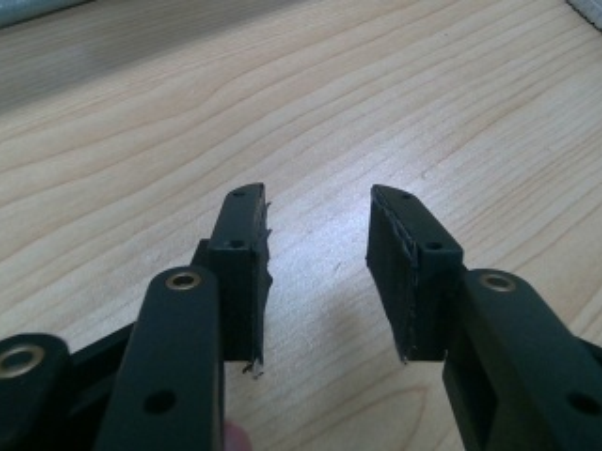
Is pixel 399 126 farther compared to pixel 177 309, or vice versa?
pixel 399 126

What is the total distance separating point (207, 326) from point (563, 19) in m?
0.238

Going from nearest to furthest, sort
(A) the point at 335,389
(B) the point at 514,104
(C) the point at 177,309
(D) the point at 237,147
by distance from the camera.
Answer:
1. (C) the point at 177,309
2. (A) the point at 335,389
3. (D) the point at 237,147
4. (B) the point at 514,104

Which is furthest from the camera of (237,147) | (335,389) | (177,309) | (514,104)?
(514,104)

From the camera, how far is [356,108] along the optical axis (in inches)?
6.39

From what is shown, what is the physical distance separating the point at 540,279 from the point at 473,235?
0.082 feet

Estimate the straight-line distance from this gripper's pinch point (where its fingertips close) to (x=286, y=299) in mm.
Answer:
26

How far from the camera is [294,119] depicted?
15.6cm

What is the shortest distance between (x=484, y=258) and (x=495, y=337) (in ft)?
0.267

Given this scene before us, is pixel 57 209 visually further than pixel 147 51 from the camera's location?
No

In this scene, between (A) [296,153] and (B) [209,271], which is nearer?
(B) [209,271]

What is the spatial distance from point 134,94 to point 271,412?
0.401ft

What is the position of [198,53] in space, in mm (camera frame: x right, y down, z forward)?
(-42, -71, 167)

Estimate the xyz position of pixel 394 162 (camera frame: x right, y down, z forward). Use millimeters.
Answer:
(34, -23, 152)

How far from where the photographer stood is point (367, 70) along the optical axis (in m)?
0.174

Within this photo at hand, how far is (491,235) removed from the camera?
0.463 feet

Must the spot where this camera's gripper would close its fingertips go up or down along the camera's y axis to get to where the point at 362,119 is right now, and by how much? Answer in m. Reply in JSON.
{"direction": "up", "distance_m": 0.044}

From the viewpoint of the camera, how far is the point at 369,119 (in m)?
0.160

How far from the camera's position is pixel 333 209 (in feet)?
0.456

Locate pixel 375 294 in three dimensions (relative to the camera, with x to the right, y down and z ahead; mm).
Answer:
(23, 21, 126)

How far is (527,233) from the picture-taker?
0.143 m

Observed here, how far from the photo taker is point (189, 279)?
7.4cm

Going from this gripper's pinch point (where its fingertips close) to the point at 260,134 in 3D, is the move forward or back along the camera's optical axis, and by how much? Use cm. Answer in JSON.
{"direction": "forward", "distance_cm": 3.9}

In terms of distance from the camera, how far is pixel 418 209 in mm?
94

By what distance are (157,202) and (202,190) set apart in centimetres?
1.5

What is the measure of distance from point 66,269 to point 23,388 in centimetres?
7.6

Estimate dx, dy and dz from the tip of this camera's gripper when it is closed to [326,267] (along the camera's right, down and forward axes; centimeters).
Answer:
(0.1, 1.1, 1.7)
